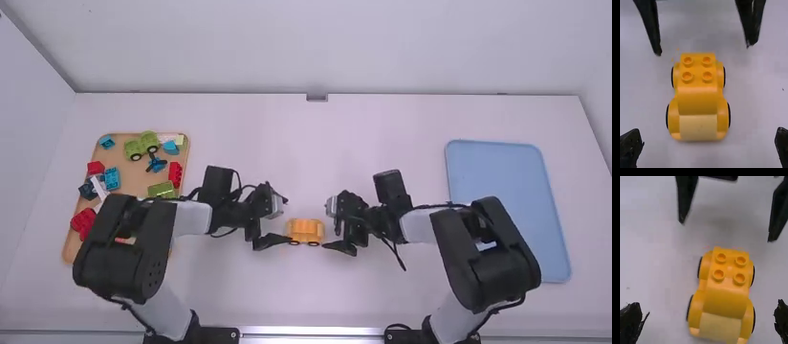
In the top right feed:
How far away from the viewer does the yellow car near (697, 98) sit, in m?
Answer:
It's 0.109 meters away.
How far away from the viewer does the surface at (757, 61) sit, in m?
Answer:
It's 0.201 meters away.
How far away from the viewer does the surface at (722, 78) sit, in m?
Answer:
It's 0.143 meters away.
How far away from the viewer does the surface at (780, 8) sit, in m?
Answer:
It's 0.280 meters away.
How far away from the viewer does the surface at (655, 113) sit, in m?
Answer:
It's 0.157 meters away.
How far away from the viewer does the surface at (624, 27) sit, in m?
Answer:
It's 0.238 meters away.
